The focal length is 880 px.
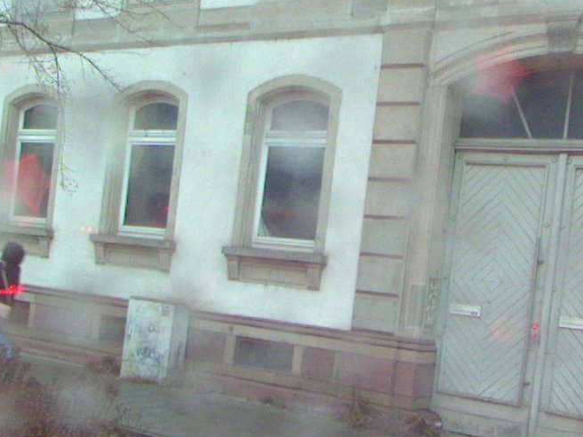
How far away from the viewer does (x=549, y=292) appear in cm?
942

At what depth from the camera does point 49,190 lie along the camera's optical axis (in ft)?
44.8

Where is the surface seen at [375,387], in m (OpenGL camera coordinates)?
(0.96, -1.86, -9.83)

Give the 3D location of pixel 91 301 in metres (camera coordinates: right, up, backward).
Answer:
(-2.86, -1.17, -12.58)

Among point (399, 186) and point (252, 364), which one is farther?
point (252, 364)

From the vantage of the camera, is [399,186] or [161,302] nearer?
[399,186]

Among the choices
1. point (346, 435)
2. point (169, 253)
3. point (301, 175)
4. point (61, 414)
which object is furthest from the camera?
point (169, 253)

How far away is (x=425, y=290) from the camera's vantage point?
386 inches

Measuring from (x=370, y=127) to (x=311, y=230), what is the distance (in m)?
1.40

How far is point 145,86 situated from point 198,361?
150 inches

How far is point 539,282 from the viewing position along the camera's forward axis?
9.54 metres

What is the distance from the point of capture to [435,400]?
999cm

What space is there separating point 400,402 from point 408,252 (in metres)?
1.65

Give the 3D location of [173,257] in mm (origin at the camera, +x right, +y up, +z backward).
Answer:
(-1581, -520, -11852)

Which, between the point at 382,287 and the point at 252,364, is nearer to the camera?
the point at 382,287

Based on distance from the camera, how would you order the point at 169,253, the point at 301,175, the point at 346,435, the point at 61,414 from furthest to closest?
the point at 169,253 > the point at 301,175 > the point at 346,435 > the point at 61,414

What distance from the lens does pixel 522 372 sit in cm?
951

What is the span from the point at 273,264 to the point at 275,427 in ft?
7.89

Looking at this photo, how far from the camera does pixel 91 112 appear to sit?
13.1 m

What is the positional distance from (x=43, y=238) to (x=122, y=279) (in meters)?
1.66

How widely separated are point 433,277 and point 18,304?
5.14 meters

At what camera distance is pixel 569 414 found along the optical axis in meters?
9.12

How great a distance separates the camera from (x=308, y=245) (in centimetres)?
1094
